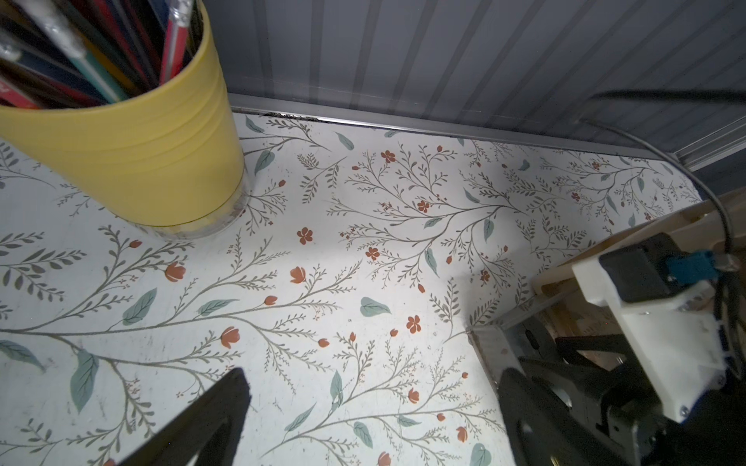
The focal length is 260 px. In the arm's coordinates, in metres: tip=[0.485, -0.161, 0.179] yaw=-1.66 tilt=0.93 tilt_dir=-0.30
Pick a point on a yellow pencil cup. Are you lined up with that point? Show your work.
Yellow pencil cup: at (141, 141)
Spot straight below the gripper: (326, 370)
Error right in the picture ≈ -0.111 m
Error up in the picture ≈ 0.098 m
Picture right, in the arm's axes = (cos(yaw), sin(yaw)) = (cos(-1.66), sin(-1.66)) = (-0.089, -0.996)
Picture up, in the arm's axes = (-sin(yaw), cos(yaw)) = (0.996, -0.089)
Move = error right × picture right + error up × picture up = -0.111 × (-0.089, -0.996) + 0.098 × (0.996, -0.089) = (0.107, 0.102) m
Target = tip + move = (0.485, -0.161) + (0.107, 0.102) = (0.592, -0.059) m
Distance to move = √(0.107² + 0.102²) = 0.148 m
Lined up (within 0.02 m)? 0.148 ≥ 0.02, so no
